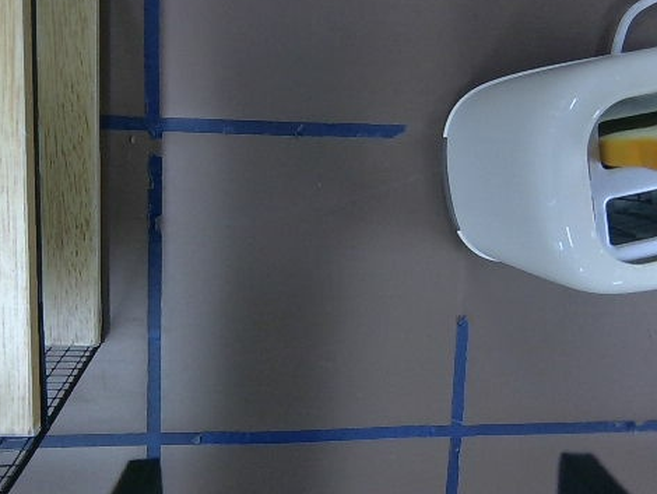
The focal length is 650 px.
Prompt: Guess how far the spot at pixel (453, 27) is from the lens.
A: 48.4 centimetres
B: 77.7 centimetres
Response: A: 48.4 centimetres

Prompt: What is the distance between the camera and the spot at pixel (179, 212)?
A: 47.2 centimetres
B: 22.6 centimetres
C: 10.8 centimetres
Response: A: 47.2 centimetres

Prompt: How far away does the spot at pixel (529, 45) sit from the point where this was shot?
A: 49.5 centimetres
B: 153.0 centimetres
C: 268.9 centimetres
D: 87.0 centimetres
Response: A: 49.5 centimetres

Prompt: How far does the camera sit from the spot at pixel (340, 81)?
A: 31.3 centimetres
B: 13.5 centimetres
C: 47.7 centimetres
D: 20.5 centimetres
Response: C: 47.7 centimetres

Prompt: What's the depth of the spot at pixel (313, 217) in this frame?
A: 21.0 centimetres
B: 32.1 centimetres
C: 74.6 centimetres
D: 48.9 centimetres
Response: D: 48.9 centimetres

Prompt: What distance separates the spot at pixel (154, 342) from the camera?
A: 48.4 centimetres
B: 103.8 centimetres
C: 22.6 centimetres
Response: A: 48.4 centimetres

